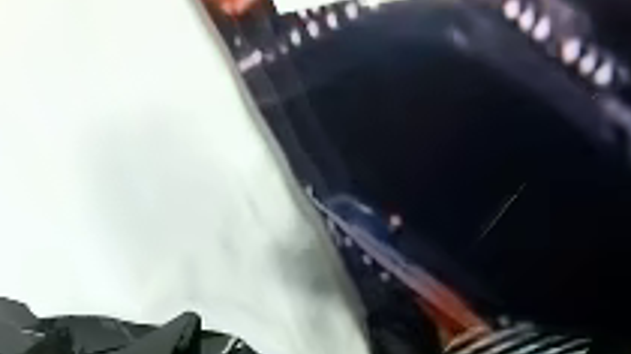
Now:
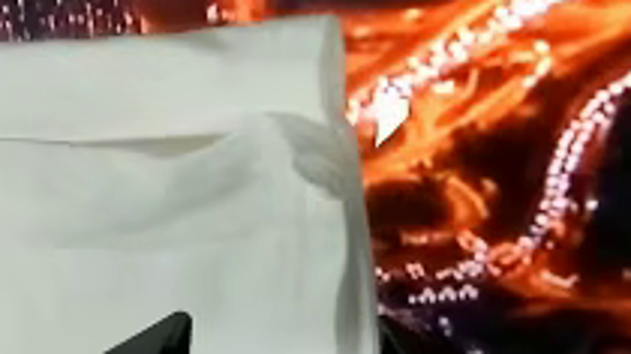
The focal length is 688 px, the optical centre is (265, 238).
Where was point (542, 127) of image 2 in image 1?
out of view
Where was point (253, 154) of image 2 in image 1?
out of view
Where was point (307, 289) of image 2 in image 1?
out of view
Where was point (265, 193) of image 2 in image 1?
out of view
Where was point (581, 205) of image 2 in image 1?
out of view
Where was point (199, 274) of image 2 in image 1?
out of view
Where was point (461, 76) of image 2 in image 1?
out of view
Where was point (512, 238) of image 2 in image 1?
out of view
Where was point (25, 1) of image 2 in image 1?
out of view
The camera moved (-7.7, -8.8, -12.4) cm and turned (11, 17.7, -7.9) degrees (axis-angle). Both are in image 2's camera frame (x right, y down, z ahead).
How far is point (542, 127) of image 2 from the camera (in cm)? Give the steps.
Match in image 1: out of view, so can't triangulate
Estimated depth: about 21.4 cm
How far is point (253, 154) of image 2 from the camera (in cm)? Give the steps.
Match in image 1: out of view, so can't triangulate
Estimated depth: about 25.7 cm
